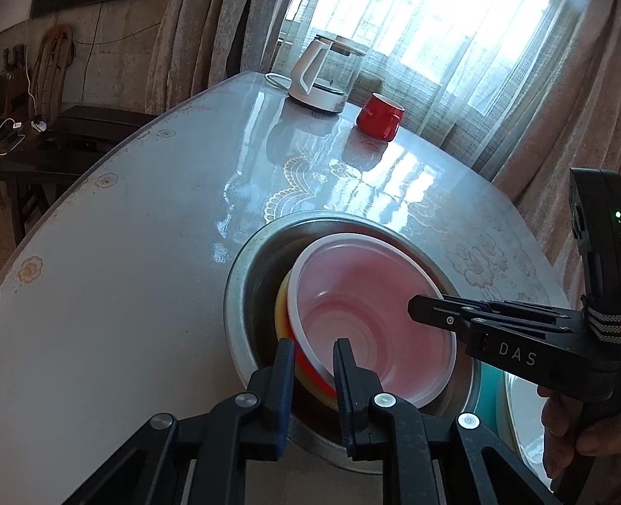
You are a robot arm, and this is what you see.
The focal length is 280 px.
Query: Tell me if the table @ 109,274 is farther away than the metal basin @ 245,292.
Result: Yes.
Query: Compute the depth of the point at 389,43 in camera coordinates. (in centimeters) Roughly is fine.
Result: The point at 389,43 sits about 80 centimeters away.
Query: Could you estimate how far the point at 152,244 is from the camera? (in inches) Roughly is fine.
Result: The depth is 8 inches.
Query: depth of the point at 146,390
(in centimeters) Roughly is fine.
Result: The depth is 13 centimeters.
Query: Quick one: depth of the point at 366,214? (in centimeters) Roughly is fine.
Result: 33 centimeters.
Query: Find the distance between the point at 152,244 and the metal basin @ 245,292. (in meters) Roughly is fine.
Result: 0.11 meters or so.
